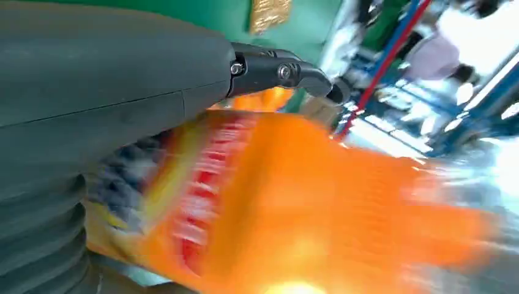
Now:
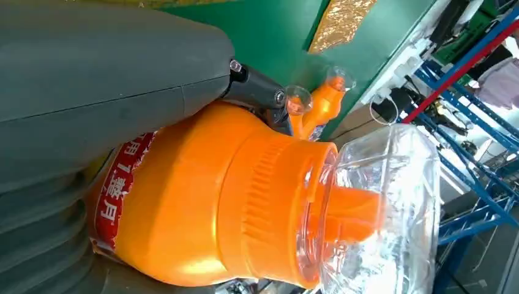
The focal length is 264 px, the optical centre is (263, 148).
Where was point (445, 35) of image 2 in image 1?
[367, 16]
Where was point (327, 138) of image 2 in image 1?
hidden
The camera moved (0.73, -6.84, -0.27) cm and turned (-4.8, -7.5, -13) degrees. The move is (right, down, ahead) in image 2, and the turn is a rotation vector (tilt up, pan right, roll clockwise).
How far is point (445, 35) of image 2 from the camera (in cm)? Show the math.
Same point in image 1: (367, 16)
Lens distortion: small
Without the rotation = (367, 16) rotated by (4.8, 7.5, 13) degrees = (449, 11)
Parallax in y = 11 − 35 = -24 px
Pixels from centre = 11 − 148 = -137 px
Depth = (focal length × move down − pixels from centre × move ahead) / parallax = (264 × (-6.84) − (-137) × (-0.27)) / (-24) = (-1805.76 − 36.99) / (-24) = -1842.75 / (-24) = 76.8 cm
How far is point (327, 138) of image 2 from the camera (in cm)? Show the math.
Same point in image 1: hidden, so can't triangulate
Depth by eye ≈ 93.3 cm
